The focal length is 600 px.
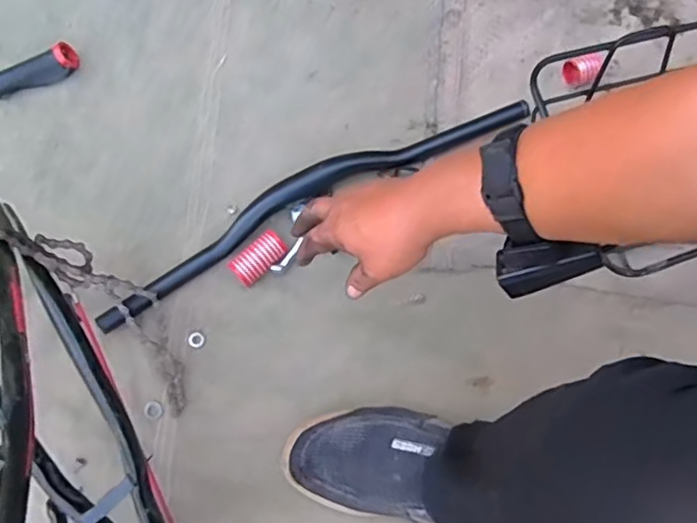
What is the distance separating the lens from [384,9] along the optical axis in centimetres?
74.7

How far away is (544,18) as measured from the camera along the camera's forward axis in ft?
2.42

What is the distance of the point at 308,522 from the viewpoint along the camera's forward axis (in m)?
0.62

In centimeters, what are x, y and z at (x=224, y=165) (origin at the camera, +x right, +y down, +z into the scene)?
(-14.7, -11.4, 70.5)

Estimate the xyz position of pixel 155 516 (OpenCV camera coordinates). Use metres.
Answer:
(-0.171, 0.226, 0.536)

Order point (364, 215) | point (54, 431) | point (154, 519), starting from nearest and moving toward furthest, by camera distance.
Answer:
point (364, 215) < point (154, 519) < point (54, 431)

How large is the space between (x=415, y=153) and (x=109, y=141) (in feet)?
1.19

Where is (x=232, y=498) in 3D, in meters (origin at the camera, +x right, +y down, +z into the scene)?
(-0.119, 0.242, 0.618)

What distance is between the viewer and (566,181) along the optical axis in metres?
0.34

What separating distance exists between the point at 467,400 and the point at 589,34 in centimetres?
47.3

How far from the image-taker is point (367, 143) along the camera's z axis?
705mm

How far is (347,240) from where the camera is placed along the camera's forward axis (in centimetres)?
48.0

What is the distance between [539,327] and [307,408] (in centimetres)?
27.3

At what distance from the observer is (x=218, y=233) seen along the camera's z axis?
678mm

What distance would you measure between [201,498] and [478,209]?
0.42 metres

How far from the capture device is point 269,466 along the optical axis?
632mm

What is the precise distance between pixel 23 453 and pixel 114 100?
1.492ft

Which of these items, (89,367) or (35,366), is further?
(35,366)

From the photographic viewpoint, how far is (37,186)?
26.92 inches

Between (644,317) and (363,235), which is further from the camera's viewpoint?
(644,317)

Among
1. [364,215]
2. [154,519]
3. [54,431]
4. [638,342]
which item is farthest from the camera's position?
[638,342]

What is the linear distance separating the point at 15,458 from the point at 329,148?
452mm
